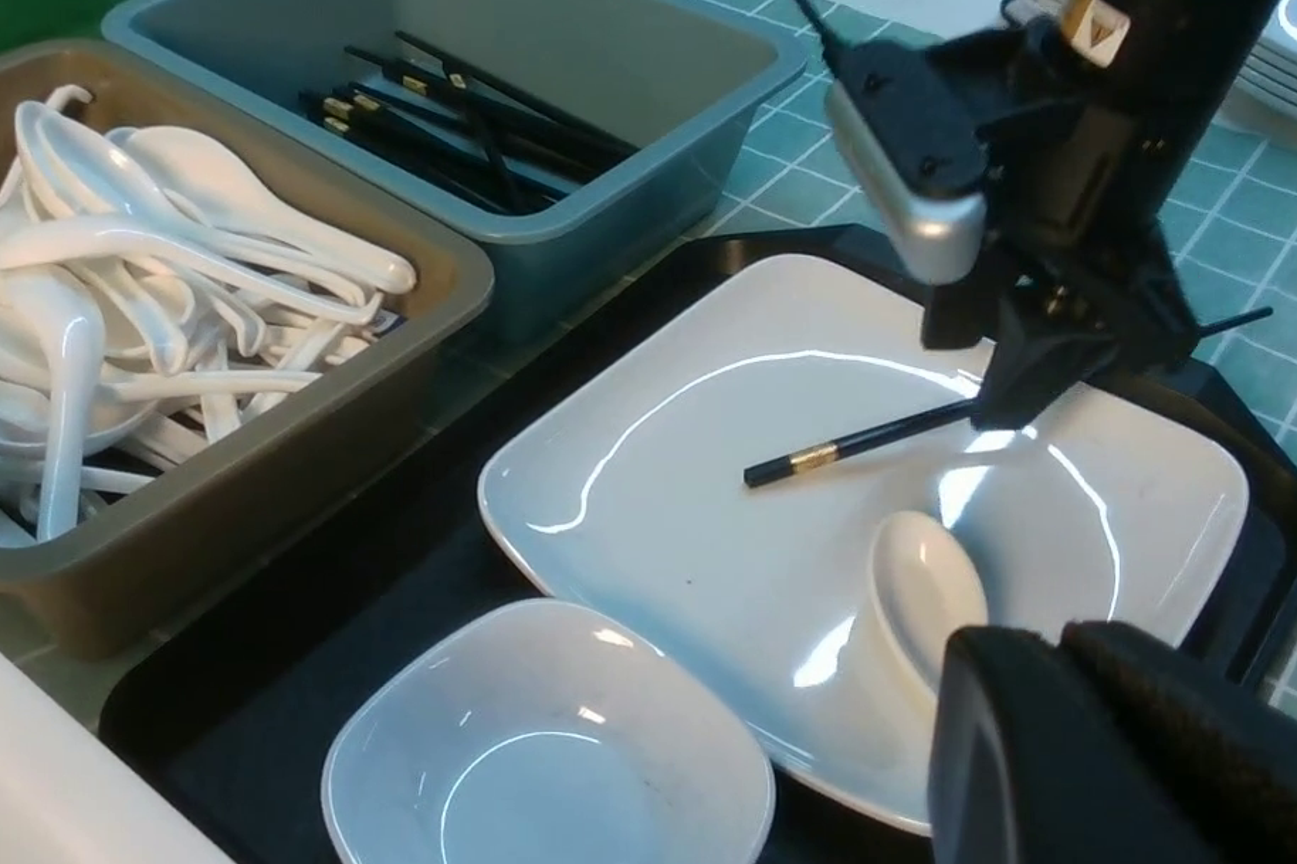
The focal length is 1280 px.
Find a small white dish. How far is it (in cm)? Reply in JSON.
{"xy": [542, 768], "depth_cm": 42.6}
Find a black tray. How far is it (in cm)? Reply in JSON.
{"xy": [227, 715], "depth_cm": 44.5}
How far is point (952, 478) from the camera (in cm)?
52.8
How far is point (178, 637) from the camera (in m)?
0.463
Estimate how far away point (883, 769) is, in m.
0.430
